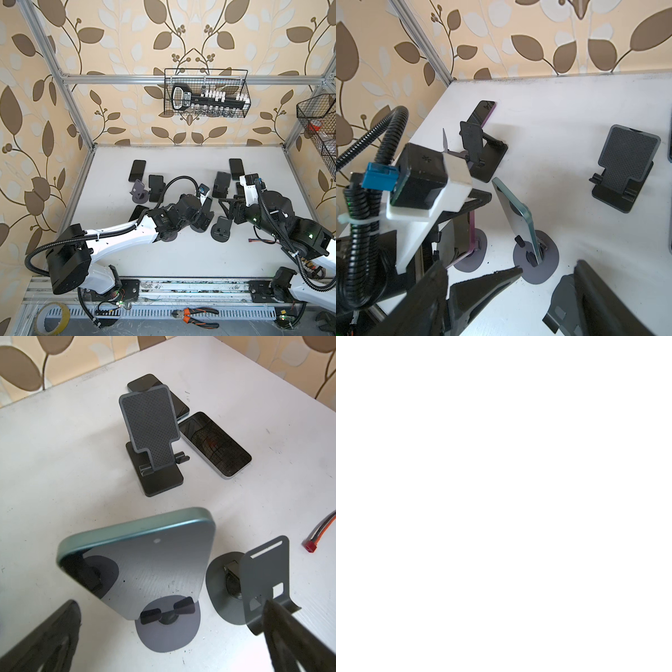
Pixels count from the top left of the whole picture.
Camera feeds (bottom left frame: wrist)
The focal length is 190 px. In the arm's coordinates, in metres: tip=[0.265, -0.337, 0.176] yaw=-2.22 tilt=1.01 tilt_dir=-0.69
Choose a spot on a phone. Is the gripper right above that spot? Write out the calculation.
Phone: at (145, 565)
Spot straight below the gripper: (164, 616)
Gap right in the image: about -0.015 m
Gap up in the image: about 0.019 m
Image right, in the arm's axes = (cos(yaw), sin(yaw)) = (cos(-2.22), sin(-2.22)) = (-0.605, -0.797)
Image up, in the arm's axes = (-sin(yaw), cos(yaw)) = (0.797, -0.605)
Move = gap right * image right + gap up * image up = -0.015 * (-0.605, -0.797) + 0.019 * (0.797, -0.605) = (0.024, 0.000) m
Goal = tip + move = (0.265, -0.337) + (0.024, 0.000) = (0.289, -0.337) m
Length of the move = sqrt(0.024^2 + 0.000^2) = 0.024 m
Lined up (within 0.02 m)? 0.024 >= 0.02, so no
